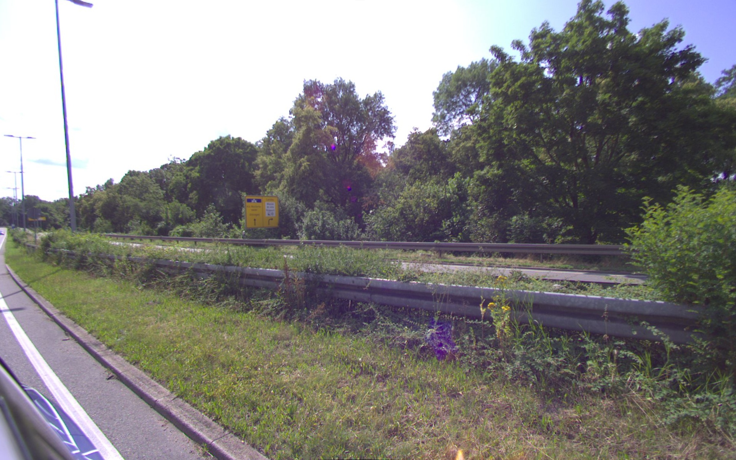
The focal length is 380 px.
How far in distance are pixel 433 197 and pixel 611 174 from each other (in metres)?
9.75

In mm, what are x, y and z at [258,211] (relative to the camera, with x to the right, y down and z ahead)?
(-7393, -1222, 27375)

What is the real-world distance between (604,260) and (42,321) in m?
16.0

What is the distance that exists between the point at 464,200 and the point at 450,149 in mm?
22328

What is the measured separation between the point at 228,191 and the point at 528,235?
70.1 meters

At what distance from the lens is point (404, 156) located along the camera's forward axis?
54.9 meters

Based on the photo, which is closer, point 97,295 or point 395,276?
point 395,276

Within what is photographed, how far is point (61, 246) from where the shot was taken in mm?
15257

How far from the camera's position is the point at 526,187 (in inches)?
639

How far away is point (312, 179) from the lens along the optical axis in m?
32.7

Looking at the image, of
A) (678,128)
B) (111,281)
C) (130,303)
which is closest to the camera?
(130,303)

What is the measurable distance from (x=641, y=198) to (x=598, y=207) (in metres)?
1.60

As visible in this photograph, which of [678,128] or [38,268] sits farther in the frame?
[38,268]

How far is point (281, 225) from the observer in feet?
93.8

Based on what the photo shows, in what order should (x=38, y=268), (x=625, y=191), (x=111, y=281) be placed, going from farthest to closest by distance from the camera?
(x=625, y=191)
(x=38, y=268)
(x=111, y=281)

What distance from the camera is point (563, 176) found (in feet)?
48.8

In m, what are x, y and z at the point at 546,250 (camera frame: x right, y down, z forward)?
(6.46, 0.73, 13.43)

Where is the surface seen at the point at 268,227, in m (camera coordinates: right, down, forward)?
(-6.85, -0.12, 27.97)

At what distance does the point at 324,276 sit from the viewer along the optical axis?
5029 millimetres

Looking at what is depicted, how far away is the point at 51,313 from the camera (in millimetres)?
6893

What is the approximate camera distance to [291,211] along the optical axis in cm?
3047

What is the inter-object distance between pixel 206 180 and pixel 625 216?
67714mm

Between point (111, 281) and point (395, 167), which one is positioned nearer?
point (111, 281)
